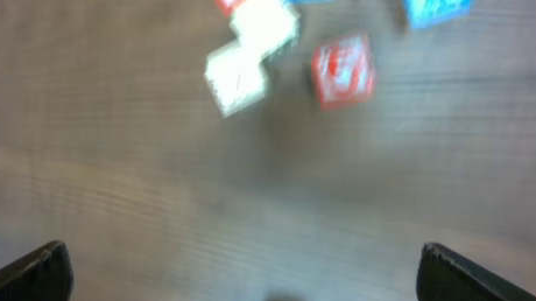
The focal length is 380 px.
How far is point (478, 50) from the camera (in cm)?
21.6
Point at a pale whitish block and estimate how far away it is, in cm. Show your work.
Pixel: (237, 77)
Edge pixels: (211, 88), (259, 64)
Span in the image = √((259 - 211)² + (88 - 64)²) = 54 px
Actual span ≈ 3.2 cm
Depth = focal length · actual span / span in the image = 380 · 3.2 / 54 = 22.5 cm
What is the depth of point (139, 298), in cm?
29.1
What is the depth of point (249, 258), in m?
0.264
